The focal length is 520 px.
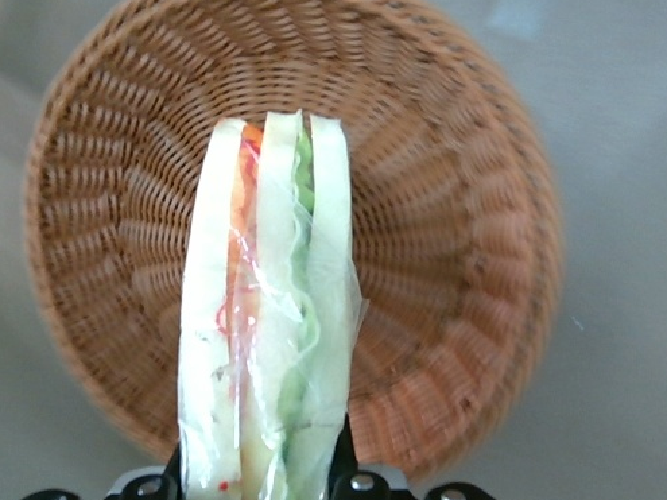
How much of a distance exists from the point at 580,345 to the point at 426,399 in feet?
0.317

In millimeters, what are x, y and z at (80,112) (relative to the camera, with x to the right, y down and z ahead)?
(-143, -77, 285)

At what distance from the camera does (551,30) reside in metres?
0.278

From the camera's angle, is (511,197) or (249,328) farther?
(511,197)

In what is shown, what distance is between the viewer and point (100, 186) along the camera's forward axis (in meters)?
0.316

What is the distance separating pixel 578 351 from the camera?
1.027 feet

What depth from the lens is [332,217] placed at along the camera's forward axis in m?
0.136

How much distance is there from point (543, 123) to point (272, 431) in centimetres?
24.0

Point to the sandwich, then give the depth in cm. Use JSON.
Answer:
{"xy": [267, 321], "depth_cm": 12.4}

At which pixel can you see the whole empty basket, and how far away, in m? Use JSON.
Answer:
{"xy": [448, 186], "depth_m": 0.291}

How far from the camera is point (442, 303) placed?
0.305 meters

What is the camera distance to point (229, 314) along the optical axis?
125mm

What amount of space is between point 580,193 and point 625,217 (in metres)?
0.027

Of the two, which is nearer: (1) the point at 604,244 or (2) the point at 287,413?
(2) the point at 287,413

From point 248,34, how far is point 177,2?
0.137 ft

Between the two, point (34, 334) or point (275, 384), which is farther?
point (34, 334)

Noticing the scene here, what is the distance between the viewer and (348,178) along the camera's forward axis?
13.9 centimetres

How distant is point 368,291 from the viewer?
31.4 centimetres

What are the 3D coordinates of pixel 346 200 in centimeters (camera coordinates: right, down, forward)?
(0.3, -1.3, 13.8)
